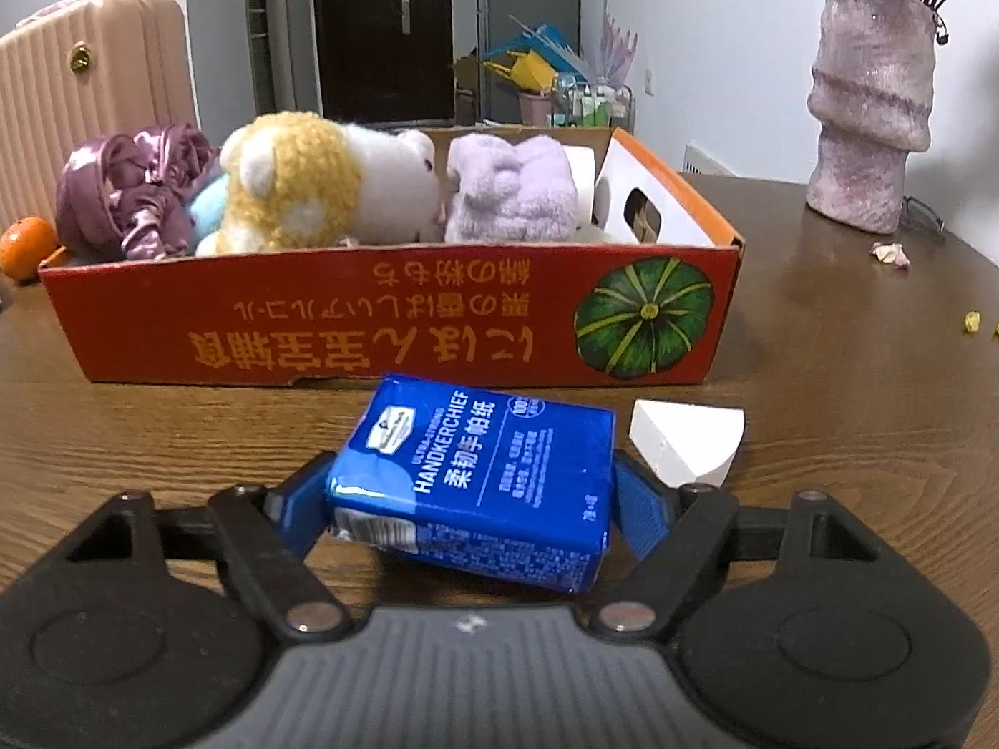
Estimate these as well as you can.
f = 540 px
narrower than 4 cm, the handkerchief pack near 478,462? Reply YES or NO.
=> NO
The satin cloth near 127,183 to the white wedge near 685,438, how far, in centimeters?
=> 27.8
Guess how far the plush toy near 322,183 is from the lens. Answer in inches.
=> 8.2
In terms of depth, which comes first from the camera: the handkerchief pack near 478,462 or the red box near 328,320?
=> handkerchief pack
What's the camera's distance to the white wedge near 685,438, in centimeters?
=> 17.7
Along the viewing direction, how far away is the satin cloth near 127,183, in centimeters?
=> 22.0
